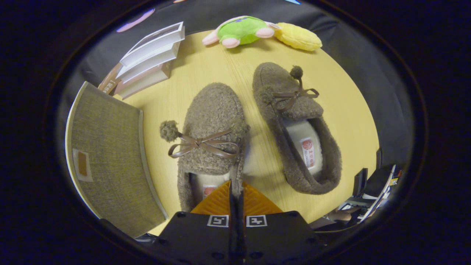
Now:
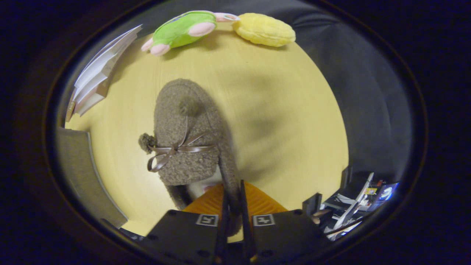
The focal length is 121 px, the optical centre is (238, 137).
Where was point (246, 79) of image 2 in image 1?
[301, 73]
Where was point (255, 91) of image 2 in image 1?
[310, 81]
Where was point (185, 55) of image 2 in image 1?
[246, 52]
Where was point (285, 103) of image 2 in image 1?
[330, 92]
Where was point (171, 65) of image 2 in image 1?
[238, 58]
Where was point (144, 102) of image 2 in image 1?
[223, 81]
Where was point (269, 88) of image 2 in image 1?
[317, 80]
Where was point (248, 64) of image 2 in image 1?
[297, 63]
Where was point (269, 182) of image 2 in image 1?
hidden
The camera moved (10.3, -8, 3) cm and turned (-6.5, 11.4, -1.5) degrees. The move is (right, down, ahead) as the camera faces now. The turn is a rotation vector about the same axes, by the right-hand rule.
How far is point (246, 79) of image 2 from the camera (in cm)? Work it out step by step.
In image 1: (301, 73)
Lens distortion: too large to triangulate
Estimated depth ~ 21.2 cm
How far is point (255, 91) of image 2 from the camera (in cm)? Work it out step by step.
In image 1: (310, 81)
Lens distortion: too large to triangulate
Estimated depth ~ 21.2 cm
